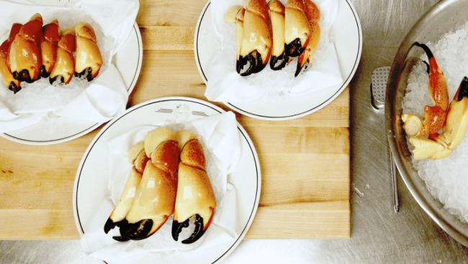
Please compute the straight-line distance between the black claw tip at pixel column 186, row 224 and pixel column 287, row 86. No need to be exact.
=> 26 centimetres
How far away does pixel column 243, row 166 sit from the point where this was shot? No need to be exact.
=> 57 centimetres
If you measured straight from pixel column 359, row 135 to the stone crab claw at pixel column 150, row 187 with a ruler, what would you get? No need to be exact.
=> 39 centimetres
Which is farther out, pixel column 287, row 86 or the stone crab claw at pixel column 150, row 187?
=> Pixel column 287, row 86
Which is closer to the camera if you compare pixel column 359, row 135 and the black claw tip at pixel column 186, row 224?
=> The black claw tip at pixel column 186, row 224
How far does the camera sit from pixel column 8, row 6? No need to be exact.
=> 60 centimetres
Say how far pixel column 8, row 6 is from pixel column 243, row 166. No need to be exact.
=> 47 centimetres
